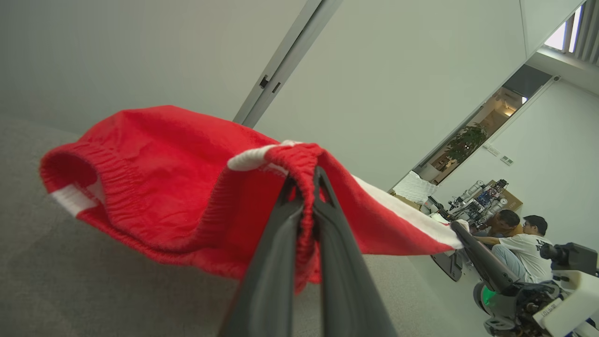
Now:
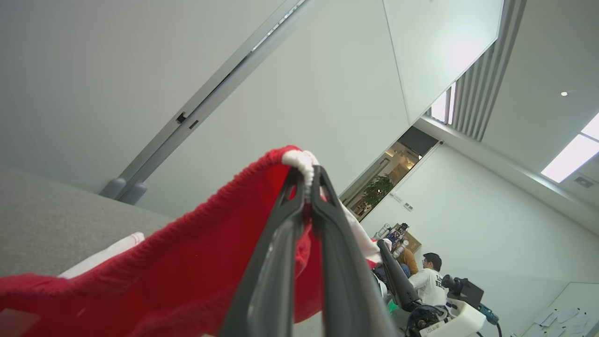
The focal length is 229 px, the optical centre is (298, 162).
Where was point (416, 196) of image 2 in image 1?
[517, 147]
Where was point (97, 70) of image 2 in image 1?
[182, 41]
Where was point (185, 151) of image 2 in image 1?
[270, 116]
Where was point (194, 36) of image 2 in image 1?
out of view
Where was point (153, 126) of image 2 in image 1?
[239, 94]
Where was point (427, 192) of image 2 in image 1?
[533, 142]
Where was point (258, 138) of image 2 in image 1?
[341, 94]
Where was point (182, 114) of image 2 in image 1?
[265, 77]
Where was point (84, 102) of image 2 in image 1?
[176, 77]
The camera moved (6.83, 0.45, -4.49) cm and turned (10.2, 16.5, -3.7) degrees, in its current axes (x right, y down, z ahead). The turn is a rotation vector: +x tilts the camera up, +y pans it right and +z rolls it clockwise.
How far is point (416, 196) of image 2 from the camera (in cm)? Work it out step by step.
Match in image 1: (517, 147)
Lens distortion: too large to triangulate
Depth by eye ~ 353.3 cm
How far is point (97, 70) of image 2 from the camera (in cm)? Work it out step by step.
Match in image 1: (182, 41)
Lens distortion: too large to triangulate
Depth by eye ~ 43.6 cm
